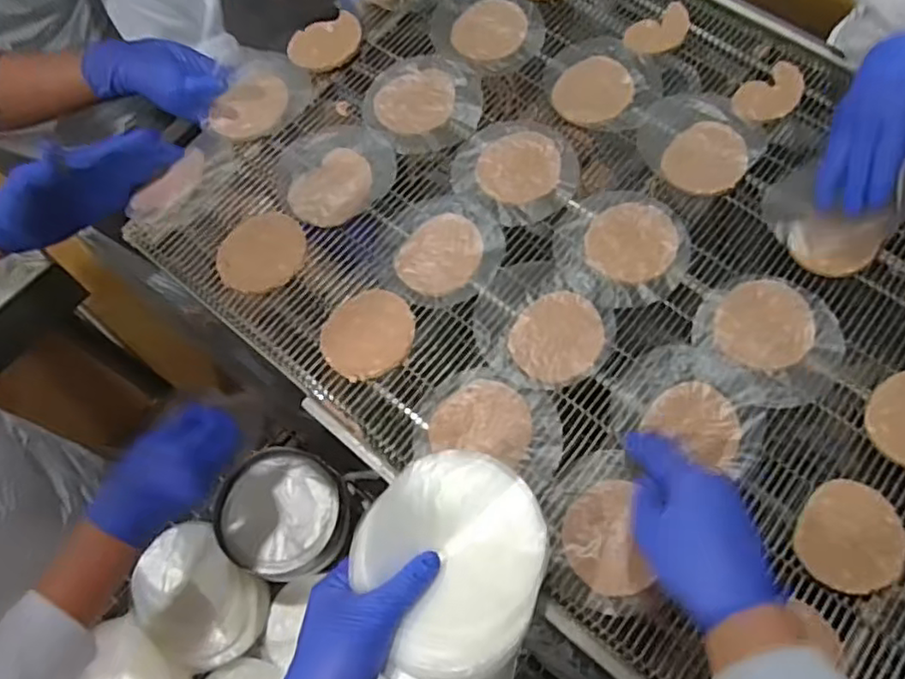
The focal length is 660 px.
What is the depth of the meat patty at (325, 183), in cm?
65.2
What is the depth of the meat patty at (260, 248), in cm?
62.9
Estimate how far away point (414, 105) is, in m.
0.682
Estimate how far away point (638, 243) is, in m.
0.612
